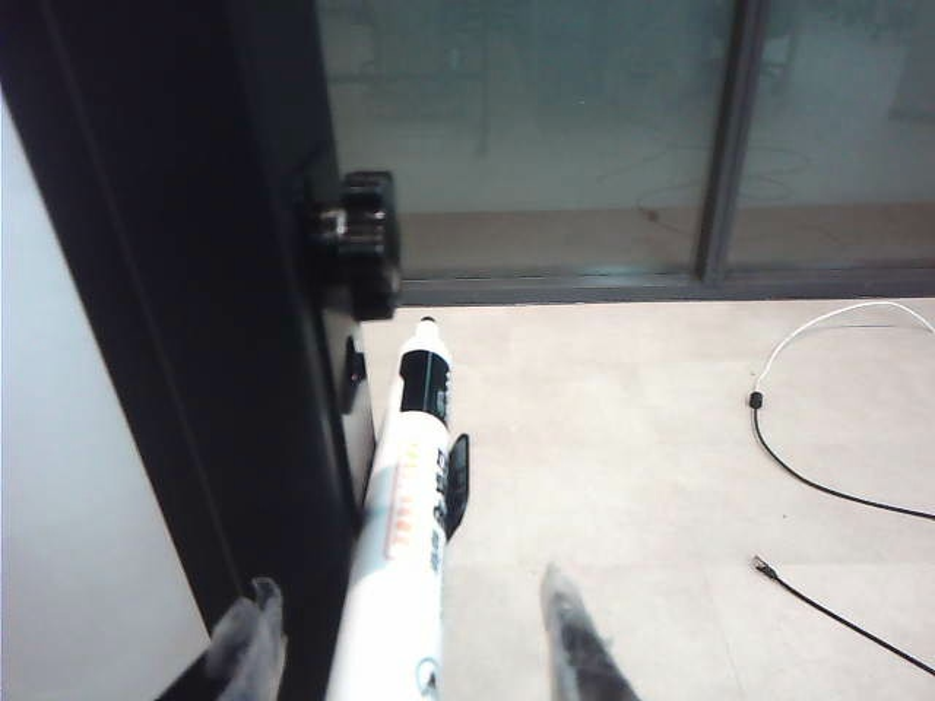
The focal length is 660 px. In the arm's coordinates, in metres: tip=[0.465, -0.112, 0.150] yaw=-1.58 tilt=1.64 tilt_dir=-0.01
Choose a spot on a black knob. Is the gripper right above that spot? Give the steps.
Black knob: pixel (355, 243)
Where the gripper would land: (414, 608)
Offset right in the picture ≈ -0.007 m
Offset up in the picture ≈ 0.021 m
Picture right, in the arm's axes = (cos(yaw), sin(yaw)) = (cos(-1.58), sin(-1.58)) = (-0.009, -1.000)
Picture up, in the arm's axes = (-sin(yaw), cos(yaw)) = (1.000, -0.009)
Move = offset right · picture right + offset up · picture up = -0.007 · (-0.009, -1.000) + 0.021 · (1.000, -0.009) = (0.021, 0.007) m
Target = tip + move = (0.465, -0.112) + (0.021, 0.007) = (0.486, -0.105) m
Length of the move = √(0.021² + 0.007²) = 0.022 m
Lined up (within 0.02 m)? 0.022 ≥ 0.02, so no
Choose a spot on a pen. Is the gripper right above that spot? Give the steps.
Pen: pixel (405, 495)
Where the gripper would land: (414, 608)
Offset right in the picture ≈ -0.003 m
Offset up in the picture ≈ 0.023 m
Picture right, in the arm's axes = (cos(yaw), sin(yaw)) = (cos(-1.58), sin(-1.58)) = (-0.009, -1.000)
Picture up, in the arm's axes = (-sin(yaw), cos(yaw)) = (1.000, -0.009)
Move = offset right · picture right + offset up · picture up = -0.003 · (-0.009, -1.000) + 0.023 · (1.000, -0.009) = (0.023, 0.003) m
Target = tip + move = (0.465, -0.112) + (0.023, 0.003) = (0.488, -0.109) m
Length of the move = √(0.023² + 0.003²) = 0.023 m
Lined up (within 0.02 m)? 0.023 ≥ 0.02, so no
